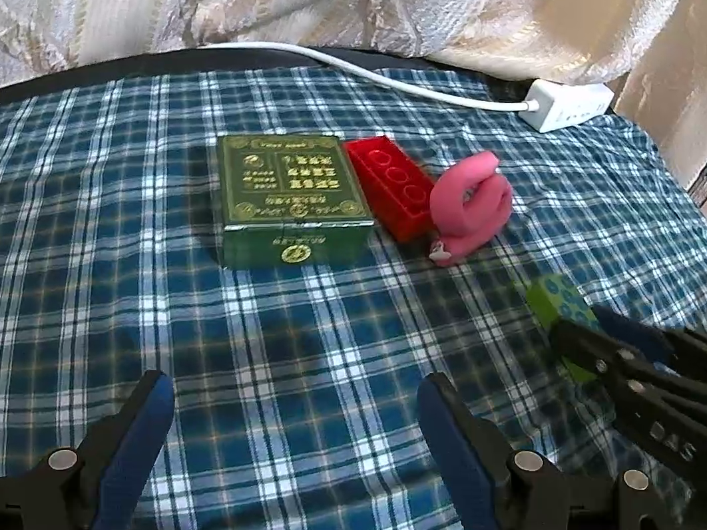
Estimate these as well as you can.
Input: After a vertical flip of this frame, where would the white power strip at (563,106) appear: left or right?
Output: right
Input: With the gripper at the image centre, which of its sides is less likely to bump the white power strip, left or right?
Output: left
